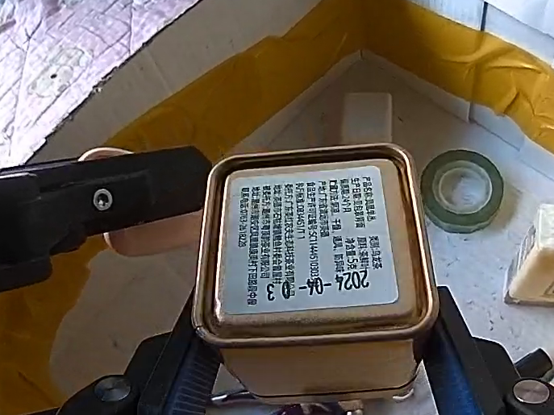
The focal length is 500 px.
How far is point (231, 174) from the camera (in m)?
0.112
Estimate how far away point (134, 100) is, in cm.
21.0
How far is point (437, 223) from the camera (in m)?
0.268
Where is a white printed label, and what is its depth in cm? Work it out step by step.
Location: (306, 240)
Endpoints: (221, 247), (388, 234)
Size in pixels = sqrt((388 - 221)**2 + (247 - 234)**2) = 168 px
Physical size ~ 3.4 cm
Distance from the camera = focal length * physical size / size in pixels = 500 * 3.4 / 168 = 10.1 cm
